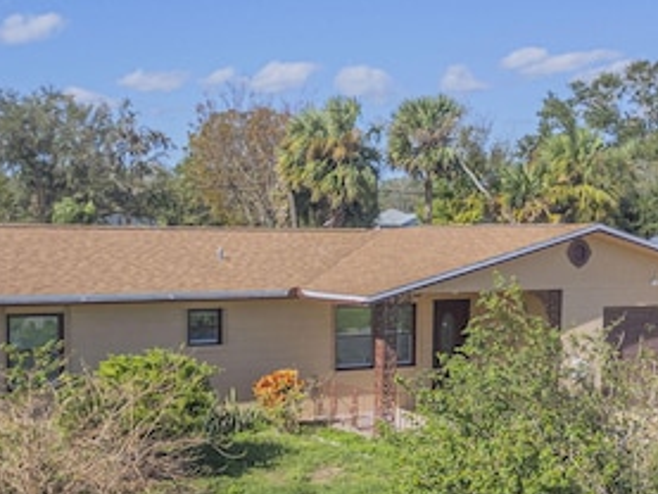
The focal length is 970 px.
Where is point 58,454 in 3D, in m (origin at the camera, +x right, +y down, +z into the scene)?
(-2.80, 2.15, 9.90)

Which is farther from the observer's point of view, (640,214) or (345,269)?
(640,214)

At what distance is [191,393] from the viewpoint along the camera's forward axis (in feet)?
45.8

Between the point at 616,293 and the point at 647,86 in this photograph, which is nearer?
the point at 616,293

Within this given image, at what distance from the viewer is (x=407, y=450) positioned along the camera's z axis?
1108 cm

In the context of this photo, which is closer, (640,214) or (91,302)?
(91,302)

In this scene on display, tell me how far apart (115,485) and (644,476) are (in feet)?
18.3

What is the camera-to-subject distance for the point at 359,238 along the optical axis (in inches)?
863

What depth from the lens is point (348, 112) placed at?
36.5 meters

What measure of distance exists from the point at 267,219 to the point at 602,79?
36.8m

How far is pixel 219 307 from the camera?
1797 cm

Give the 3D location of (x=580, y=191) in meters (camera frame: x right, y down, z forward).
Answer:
(8.51, -1.84, 33.24)

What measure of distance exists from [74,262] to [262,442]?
4969 mm

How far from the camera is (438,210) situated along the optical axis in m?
38.1

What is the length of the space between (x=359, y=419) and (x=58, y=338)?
18.4 ft

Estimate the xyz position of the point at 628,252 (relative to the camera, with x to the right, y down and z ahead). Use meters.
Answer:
(5.86, 0.14, 19.16)

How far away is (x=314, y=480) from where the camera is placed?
13.4 m

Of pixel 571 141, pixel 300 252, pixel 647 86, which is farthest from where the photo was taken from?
pixel 647 86

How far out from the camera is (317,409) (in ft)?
58.9

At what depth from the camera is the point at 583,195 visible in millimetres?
33227

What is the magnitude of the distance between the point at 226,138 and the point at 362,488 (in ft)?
117

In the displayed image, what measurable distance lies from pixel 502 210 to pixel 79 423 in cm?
2576

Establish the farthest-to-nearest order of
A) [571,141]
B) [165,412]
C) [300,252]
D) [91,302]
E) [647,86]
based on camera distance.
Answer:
1. [647,86]
2. [571,141]
3. [300,252]
4. [91,302]
5. [165,412]
